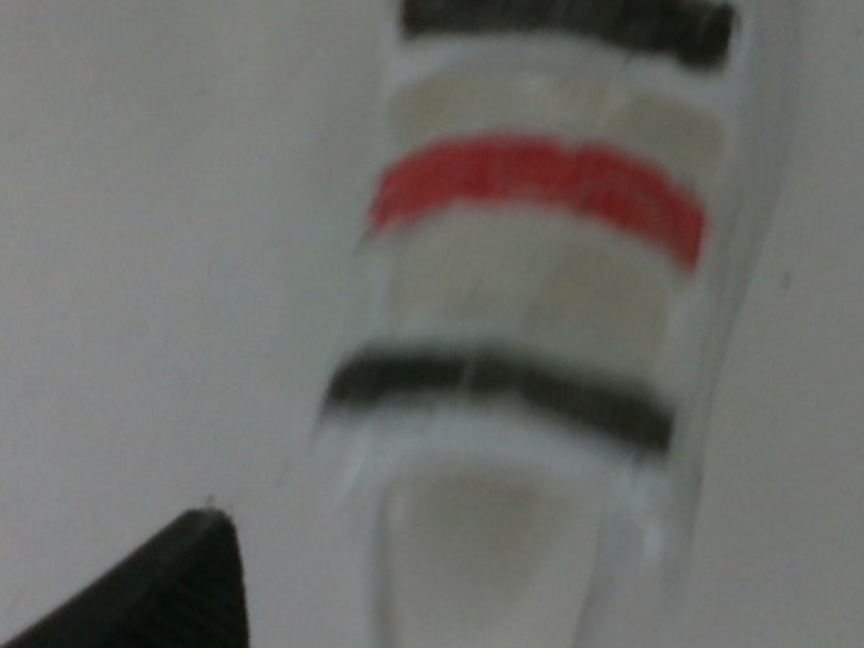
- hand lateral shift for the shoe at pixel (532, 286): left by 0.004 m
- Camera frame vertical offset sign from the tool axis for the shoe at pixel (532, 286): up
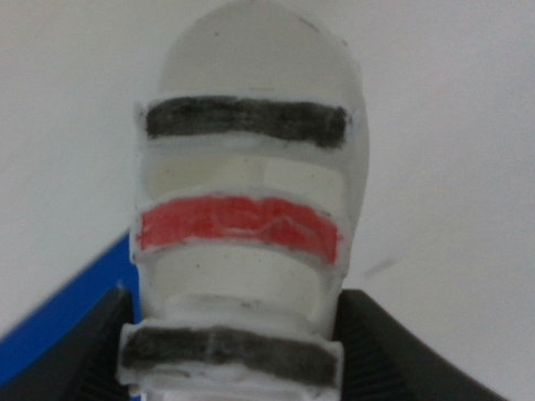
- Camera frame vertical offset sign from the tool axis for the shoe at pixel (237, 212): up
